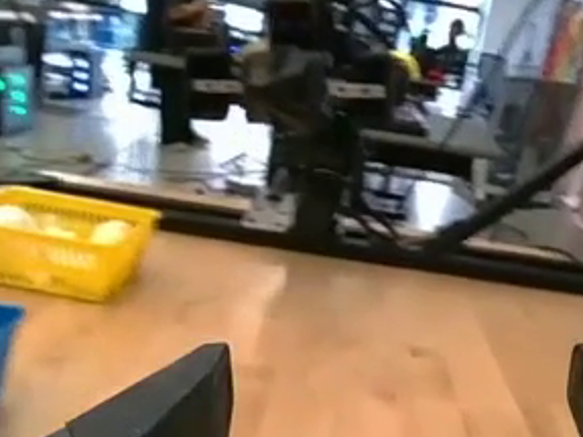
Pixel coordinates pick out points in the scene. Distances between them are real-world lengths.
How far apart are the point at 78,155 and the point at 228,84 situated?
3.716m

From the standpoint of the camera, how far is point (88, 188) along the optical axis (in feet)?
2.697

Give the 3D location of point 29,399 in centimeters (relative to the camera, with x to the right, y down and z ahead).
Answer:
(-16.1, 11.2, 41.1)

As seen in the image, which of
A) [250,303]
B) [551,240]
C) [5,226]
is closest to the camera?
[5,226]

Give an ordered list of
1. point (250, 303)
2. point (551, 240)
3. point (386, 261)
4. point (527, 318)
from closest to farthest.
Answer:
point (250, 303) → point (527, 318) → point (386, 261) → point (551, 240)

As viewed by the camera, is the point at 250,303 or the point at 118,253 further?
the point at 250,303

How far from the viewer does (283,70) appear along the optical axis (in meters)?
0.551

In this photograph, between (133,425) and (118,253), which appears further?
(118,253)

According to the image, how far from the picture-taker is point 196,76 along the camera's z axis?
0.607m

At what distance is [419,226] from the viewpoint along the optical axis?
0.803 m

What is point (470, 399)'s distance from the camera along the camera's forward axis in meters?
0.477

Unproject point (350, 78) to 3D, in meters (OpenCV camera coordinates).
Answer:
(0.052, -0.119, 0.573)

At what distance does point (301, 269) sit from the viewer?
27.50 inches

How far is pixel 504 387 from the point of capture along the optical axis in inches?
19.88

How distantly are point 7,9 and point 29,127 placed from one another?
0.741 metres

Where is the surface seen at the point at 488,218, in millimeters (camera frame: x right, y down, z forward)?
(225, 0, 738)

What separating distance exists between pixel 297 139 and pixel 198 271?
18.4cm

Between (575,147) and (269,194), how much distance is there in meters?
0.376

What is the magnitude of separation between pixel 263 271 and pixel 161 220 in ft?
0.496

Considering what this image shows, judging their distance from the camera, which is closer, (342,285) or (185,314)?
(185,314)

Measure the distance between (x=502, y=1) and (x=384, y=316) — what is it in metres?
3.581

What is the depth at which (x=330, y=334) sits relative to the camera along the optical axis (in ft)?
1.825

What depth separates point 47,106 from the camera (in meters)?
4.966
